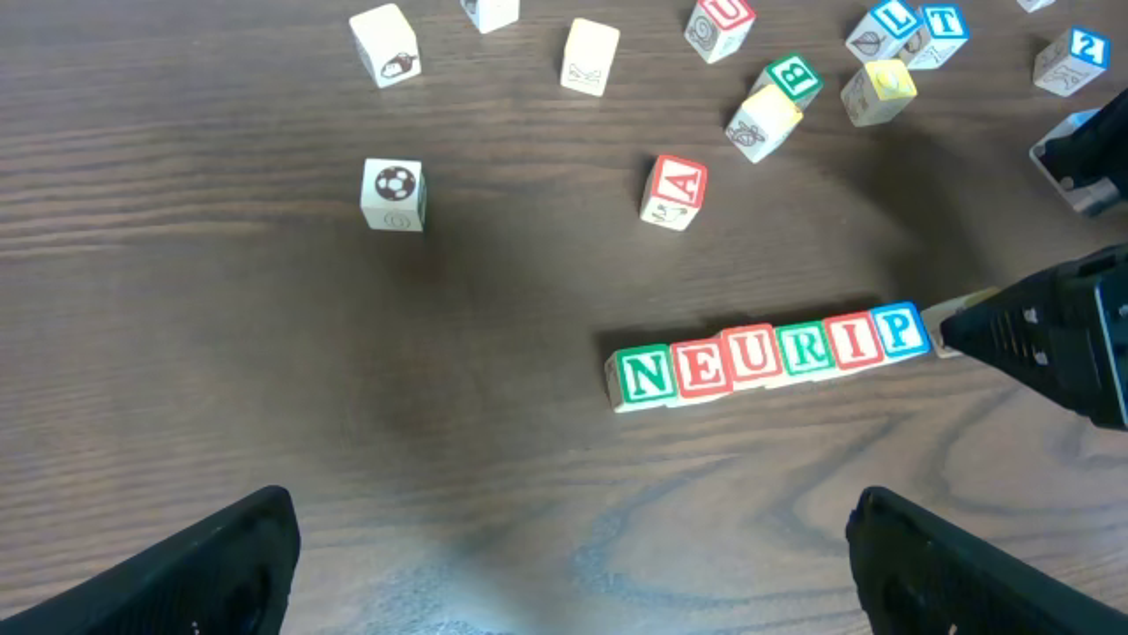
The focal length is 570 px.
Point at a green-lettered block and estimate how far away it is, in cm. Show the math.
Position in the image: (640, 369)
Edges: (635, 347), (645, 408)
Span in the image = sqrt((645 - 635)^2 + (408 - 347)^2) = 62 px
Physical span ≈ 3.2 cm
Depth = focal length * physical span / span in the image = 570 * 3.2 / 62 = 29.4 cm
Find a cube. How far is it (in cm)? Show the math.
Position in the image: (1076, 59)
Edges: (1054, 41), (1089, 81)
Span in the image = sqrt((1089 - 1054)^2 + (81 - 41)^2) = 53 px
Physical span ≈ 3.8 cm
Depth = focal length * physical span / span in the image = 570 * 3.8 / 53 = 40.9 cm
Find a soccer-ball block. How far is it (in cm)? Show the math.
Position in the image: (393, 191)
Edges: (393, 161), (393, 230)
Span in the image = 230 - 161 = 69 px
Physical span ≈ 3.8 cm
Depth = focal length * physical span / span in the image = 570 * 3.8 / 69 = 31.4 cm
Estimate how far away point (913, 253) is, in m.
0.373
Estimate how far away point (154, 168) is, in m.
0.328
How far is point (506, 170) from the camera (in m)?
0.354
